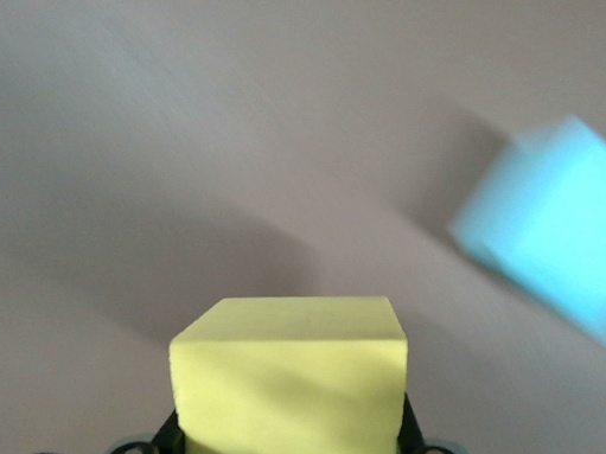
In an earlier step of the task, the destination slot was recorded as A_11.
Please determine whether the spot at <132, 21> is closer to the camera than the yellow block located at <287, 413>. Answer: Nope
Who is nearer to the camera, the light blue block located at <578, 229> or the spot at <120, 59>? Answer: The light blue block located at <578, 229>
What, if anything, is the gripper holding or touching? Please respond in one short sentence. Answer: The gripper is holding a yellow block.
Distance, the yellow block located at <287, 413> to the light blue block located at <578, 229>? I need it in m. Answer: 0.140 metres
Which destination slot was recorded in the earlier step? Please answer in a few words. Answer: Slot A_11.
Compute the depth of the spot at <203, 89> in camera coordinates. I need it in m. Answer: 0.242 metres
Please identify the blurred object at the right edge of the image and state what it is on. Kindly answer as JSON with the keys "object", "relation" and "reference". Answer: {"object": "light blue block", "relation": "on", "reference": "greyish surface"}
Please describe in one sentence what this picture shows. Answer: The picture shows a yellow block held by a black gripper at the bottom of the view, with a blurred light blue block to the right against a plain greyish surface.
